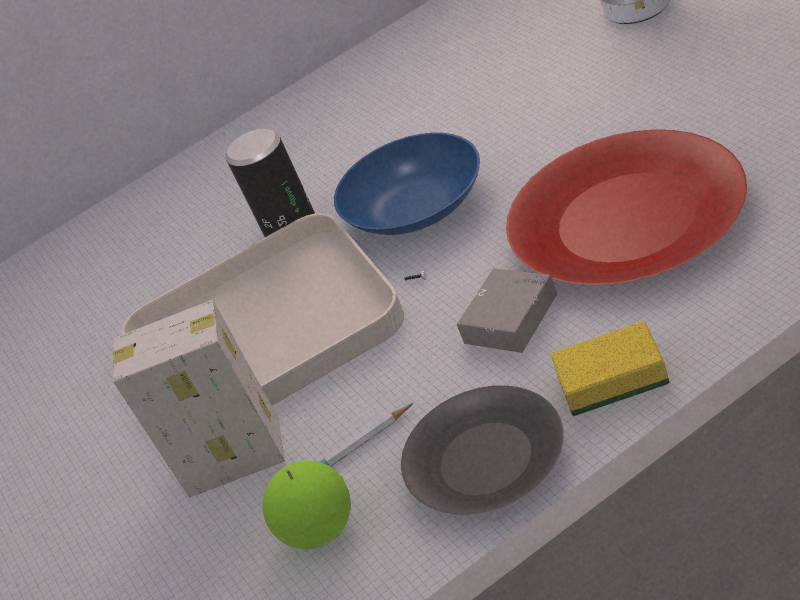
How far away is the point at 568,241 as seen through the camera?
131.6cm

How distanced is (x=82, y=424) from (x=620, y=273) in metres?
0.585

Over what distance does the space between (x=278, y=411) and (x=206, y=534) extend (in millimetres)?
153

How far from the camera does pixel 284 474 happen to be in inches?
43.24

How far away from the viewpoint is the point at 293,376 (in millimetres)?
1272

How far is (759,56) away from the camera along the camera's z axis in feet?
4.792

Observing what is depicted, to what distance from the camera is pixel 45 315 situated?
153.5cm

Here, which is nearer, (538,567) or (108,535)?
(538,567)

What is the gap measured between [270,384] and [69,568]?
0.843ft

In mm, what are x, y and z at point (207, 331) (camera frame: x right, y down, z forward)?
(-170, 28, 1129)

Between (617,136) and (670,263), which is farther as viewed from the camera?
(617,136)

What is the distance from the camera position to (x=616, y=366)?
3.689 feet

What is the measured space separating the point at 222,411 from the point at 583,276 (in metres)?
0.373

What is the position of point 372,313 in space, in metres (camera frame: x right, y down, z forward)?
(-0.029, 0.014, 1.333)

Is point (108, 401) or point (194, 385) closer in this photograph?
point (194, 385)

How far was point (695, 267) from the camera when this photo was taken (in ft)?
4.041

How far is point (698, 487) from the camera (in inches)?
30.99
